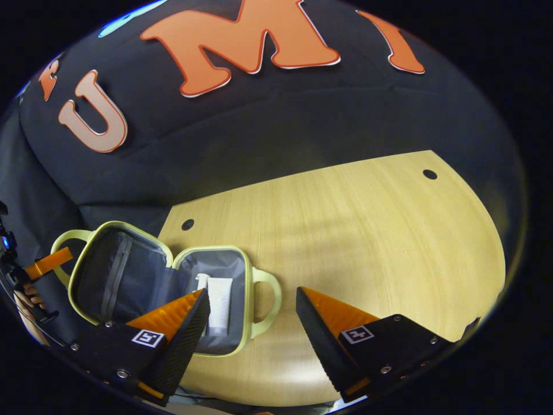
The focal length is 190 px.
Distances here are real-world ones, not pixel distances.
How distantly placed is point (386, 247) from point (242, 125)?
468mm

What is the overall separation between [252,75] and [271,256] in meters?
0.47

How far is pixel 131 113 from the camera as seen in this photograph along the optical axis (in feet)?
0.93

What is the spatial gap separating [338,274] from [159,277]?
41.9cm

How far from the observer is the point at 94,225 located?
1.483 ft

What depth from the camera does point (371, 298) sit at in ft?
0.96

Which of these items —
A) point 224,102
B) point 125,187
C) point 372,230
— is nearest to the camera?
point 224,102

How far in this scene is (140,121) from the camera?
1.032 ft

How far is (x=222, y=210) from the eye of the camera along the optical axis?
579mm

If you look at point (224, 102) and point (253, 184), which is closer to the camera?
point (224, 102)

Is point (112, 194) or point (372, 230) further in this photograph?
point (112, 194)

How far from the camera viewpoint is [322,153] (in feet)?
1.72

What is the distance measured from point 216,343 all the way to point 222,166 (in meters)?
0.52

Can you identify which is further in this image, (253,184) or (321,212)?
(253,184)

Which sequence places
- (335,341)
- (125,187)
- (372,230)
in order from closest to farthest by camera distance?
(335,341)
(372,230)
(125,187)

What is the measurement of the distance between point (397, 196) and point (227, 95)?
0.52 metres

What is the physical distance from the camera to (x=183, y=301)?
109 millimetres

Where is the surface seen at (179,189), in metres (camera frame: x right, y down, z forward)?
(-0.324, -0.072, 0.560)

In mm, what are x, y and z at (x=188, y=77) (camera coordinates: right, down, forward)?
(-168, -317, 264)

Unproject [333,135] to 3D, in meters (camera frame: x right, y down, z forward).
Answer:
(0.167, -0.225, 0.467)

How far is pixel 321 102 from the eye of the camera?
1.224ft

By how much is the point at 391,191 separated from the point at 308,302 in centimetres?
49.4

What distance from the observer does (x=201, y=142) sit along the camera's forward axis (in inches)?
16.76
